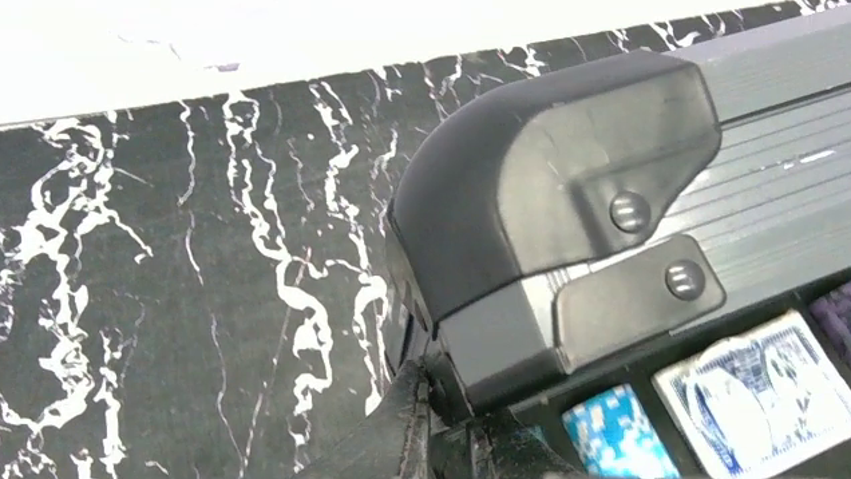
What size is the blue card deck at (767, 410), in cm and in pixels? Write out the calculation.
Real size ~ 6.7 cm
Edges: (730, 339), (795, 465)
Apparent size = sqrt((795 - 730)**2 + (465 - 339)**2) = 142 px
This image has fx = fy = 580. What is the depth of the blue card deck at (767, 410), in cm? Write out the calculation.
Depth = focal length * real size / apparent size = 580 * 6.7 / 142 = 27.4 cm
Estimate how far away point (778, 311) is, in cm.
30.8
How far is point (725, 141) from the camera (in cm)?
9.0
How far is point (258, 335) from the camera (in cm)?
34.3
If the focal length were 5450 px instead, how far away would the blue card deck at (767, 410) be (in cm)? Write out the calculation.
Depth = focal length * real size / apparent size = 5450 * 6.7 / 142 = 257.1 cm
